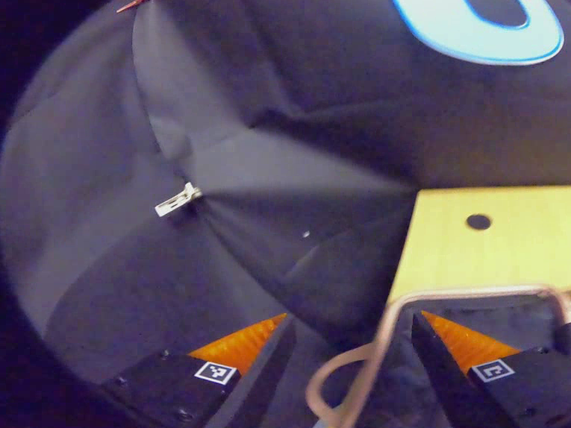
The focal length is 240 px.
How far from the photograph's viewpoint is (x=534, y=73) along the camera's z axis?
0.472ft

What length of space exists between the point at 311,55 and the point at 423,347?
0.47 meters

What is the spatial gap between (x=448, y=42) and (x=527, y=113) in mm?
194

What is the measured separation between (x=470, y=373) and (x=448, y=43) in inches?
16.56

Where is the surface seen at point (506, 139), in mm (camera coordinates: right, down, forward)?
(372, -155, 270)

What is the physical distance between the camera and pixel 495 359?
2.06 inches

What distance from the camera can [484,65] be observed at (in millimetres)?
197

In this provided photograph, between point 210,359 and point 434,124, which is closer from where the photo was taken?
point 210,359

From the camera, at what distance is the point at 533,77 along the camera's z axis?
15.1 cm

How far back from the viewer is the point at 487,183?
354mm

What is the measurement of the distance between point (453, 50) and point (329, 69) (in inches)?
8.49

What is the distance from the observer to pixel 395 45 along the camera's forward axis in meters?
0.26

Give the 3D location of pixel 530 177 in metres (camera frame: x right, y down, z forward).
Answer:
(0.462, -0.085, 0.281)

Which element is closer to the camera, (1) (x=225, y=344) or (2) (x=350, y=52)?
(1) (x=225, y=344)

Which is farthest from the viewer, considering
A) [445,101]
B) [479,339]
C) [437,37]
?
[445,101]

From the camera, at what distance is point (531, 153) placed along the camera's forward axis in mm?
251

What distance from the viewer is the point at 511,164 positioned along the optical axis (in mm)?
294
